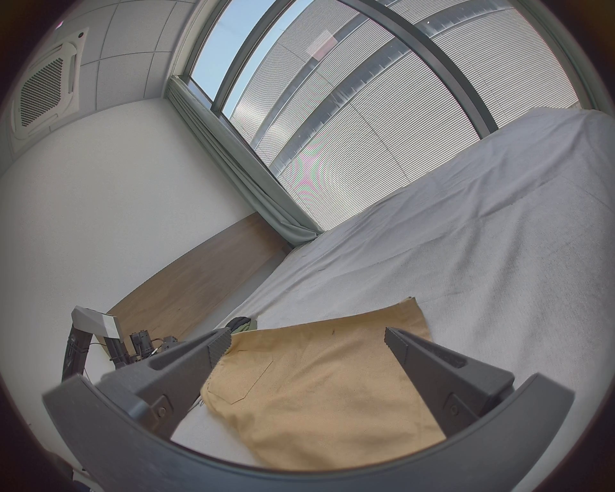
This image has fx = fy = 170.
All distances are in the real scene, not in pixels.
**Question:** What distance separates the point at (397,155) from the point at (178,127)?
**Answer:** They're about 200.4 centimeters apart.

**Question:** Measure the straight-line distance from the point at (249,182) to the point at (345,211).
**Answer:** Estimated: 77.6 centimeters.

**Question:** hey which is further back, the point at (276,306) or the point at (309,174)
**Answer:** Probably the point at (309,174).

